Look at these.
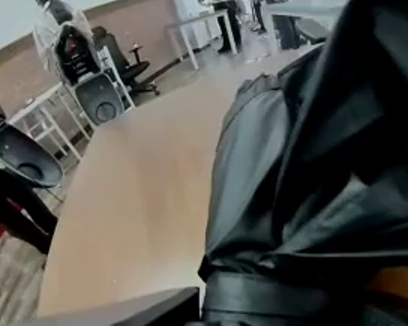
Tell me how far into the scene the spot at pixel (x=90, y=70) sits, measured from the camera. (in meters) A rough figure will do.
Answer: The camera is 1.8 m from the spot at pixel (x=90, y=70).
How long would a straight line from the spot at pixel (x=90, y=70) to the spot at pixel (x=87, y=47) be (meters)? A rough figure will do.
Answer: Close to 0.2 m.
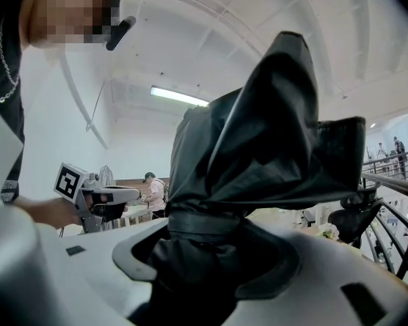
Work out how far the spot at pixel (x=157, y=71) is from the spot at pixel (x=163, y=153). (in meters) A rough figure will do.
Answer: I'd say 1.9 m.
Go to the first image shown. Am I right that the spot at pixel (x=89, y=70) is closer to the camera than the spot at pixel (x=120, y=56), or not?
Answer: yep
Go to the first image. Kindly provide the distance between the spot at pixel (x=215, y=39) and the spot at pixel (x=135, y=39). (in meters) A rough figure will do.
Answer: I get 2.0 m.
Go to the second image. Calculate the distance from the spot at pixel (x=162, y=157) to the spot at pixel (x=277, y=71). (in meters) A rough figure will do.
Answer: About 3.0 m apart.
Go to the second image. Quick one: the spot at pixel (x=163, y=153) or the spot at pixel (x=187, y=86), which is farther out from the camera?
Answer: The spot at pixel (x=163, y=153) is the farther one.
